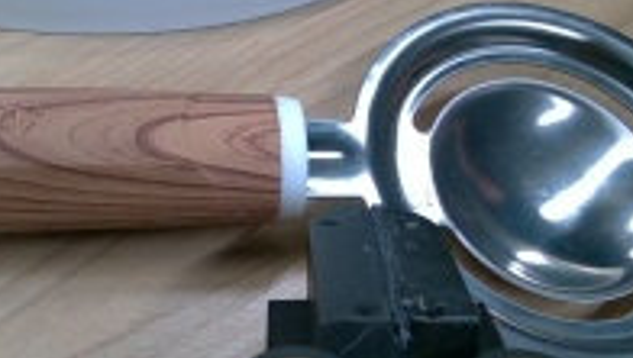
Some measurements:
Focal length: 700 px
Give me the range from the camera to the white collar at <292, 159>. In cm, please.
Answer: About 10.3cm.
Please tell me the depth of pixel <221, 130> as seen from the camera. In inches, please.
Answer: Depth: 4.0in.
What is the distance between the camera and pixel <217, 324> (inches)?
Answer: Looks like 4.1in.
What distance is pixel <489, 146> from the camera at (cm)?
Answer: Its depth is about 11.9cm.
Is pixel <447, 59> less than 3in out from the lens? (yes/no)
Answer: no
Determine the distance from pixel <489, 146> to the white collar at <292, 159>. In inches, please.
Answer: My estimate is 1.4in.
